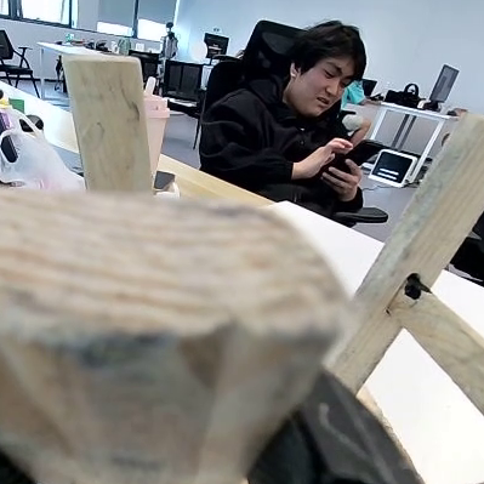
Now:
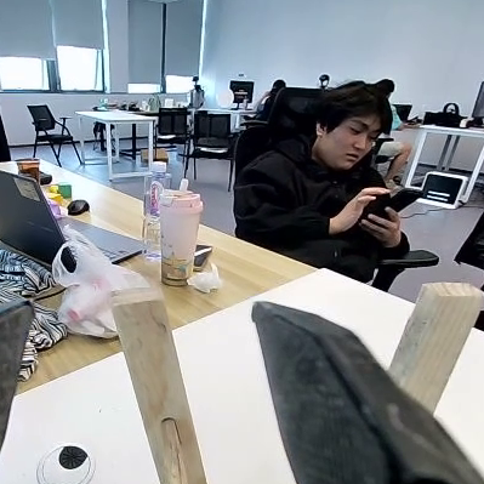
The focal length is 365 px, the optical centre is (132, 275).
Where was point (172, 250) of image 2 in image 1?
hidden
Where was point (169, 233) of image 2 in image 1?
hidden
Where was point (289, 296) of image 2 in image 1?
hidden
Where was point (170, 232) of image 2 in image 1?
hidden
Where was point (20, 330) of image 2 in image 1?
on the gripper
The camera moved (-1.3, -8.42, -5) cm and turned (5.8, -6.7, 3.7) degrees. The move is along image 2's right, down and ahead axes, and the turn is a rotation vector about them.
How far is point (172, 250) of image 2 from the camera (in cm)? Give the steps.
In image 1: hidden, so can't triangulate
Estimated depth ≈ 69.5 cm
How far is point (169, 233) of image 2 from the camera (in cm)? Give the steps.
In image 1: hidden, so can't triangulate
Estimated depth ≈ 68.6 cm
